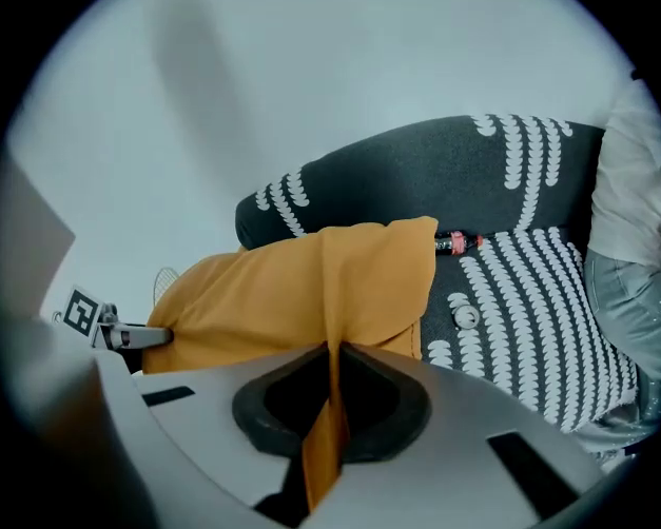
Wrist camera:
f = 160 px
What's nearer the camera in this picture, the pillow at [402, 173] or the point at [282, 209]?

the pillow at [402, 173]

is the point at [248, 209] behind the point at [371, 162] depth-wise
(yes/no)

yes

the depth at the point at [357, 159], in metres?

0.318 meters

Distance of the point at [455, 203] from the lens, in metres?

0.303 meters

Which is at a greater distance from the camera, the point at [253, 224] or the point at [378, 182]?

the point at [253, 224]

